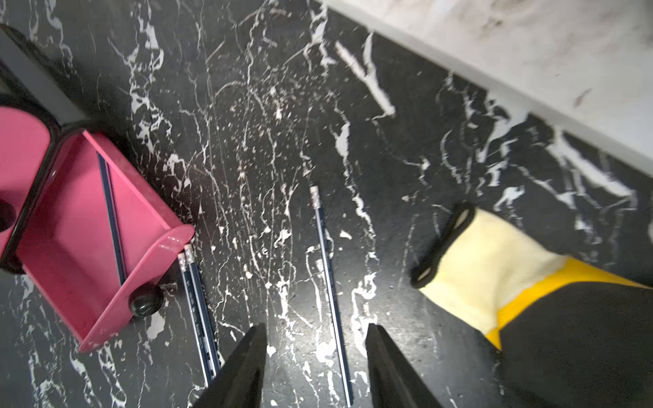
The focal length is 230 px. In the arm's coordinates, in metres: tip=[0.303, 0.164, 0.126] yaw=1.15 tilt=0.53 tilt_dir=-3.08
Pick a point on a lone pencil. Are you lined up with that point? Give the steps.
Lone pencil: pixel (329, 283)
Spot straight below the gripper: (352, 266)
Gap right in the image ≈ -0.020 m
Gap up in the image ≈ -0.014 m
Image right, in the arm's axes = (cos(yaw), sin(yaw)) = (cos(1.15), sin(1.15)) = (0.408, 0.913)
Image up, in the arm's axes = (-sin(yaw), cos(yaw)) = (-0.913, 0.408)
Move = gap right × image right + gap up × image up = -0.020 × (0.408, 0.913) + (-0.014) × (-0.913, 0.408) = (0.005, -0.024) m
New position = tip + move = (0.303, 0.164) + (0.005, -0.024) = (0.308, 0.140) m
Length of the move = √(0.005² + (-0.024)²) = 0.025 m
Lined up (within 0.02 m)? 0.025 ≥ 0.02, so no
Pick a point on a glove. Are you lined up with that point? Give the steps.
Glove: pixel (494, 269)
Spot straight below the gripper: (352, 266)
Gap right in the image ≈ 0.107 m
Gap up in the image ≈ 0.008 m
Image right, in the arm's axes = (cos(yaw), sin(yaw)) = (cos(1.15), sin(1.15)) = (0.408, 0.913)
Image up, in the arm's axes = (-sin(yaw), cos(yaw)) = (-0.913, 0.408)
Move = gap right × image right + gap up × image up = 0.107 × (0.408, 0.913) + 0.008 × (-0.913, 0.408) = (0.036, 0.101) m
New position = tip + move = (0.303, 0.164) + (0.036, 0.101) = (0.339, 0.265) m
Length of the move = √(0.036² + 0.101²) = 0.107 m
Lined up (within 0.02 m)? 0.107 ≥ 0.02, so no
